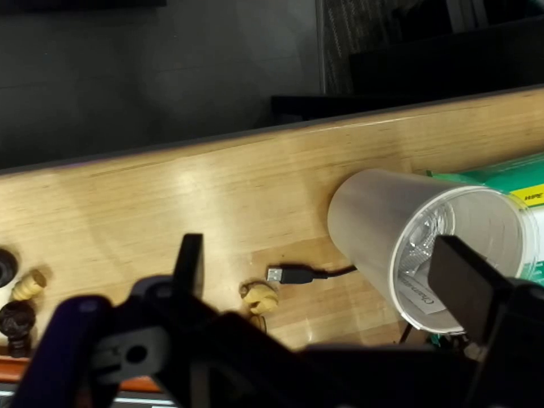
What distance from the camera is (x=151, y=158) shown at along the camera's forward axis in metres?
0.316

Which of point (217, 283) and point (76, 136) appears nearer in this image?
point (217, 283)

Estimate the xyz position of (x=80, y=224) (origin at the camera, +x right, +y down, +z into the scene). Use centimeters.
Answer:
(-14.7, 1.6, 31.1)

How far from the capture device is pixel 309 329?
0.392 meters

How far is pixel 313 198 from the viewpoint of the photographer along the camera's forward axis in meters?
0.363

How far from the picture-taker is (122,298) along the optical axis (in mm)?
334

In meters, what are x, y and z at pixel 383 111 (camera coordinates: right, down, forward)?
(0.098, -0.082, 0.375)

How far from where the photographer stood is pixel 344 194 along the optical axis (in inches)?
13.70

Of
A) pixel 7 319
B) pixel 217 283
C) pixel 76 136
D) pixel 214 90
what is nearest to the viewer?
pixel 7 319

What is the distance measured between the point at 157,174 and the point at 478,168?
29.6cm

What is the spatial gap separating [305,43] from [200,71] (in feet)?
1.112

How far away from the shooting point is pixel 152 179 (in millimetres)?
319

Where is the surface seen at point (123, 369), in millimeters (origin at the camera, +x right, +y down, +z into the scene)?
(-40, 44, 108)

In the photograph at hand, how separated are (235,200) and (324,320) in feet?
0.483

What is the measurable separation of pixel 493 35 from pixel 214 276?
0.678 m

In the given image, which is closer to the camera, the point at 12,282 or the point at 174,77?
the point at 12,282

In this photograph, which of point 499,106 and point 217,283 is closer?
point 217,283

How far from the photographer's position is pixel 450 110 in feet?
1.257

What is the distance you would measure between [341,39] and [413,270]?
115.0 centimetres

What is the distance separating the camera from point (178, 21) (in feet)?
3.856

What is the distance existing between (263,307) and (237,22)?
1.072 metres

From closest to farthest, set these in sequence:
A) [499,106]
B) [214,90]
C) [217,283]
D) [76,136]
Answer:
[217,283] < [499,106] < [76,136] < [214,90]

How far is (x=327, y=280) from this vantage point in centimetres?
38.6
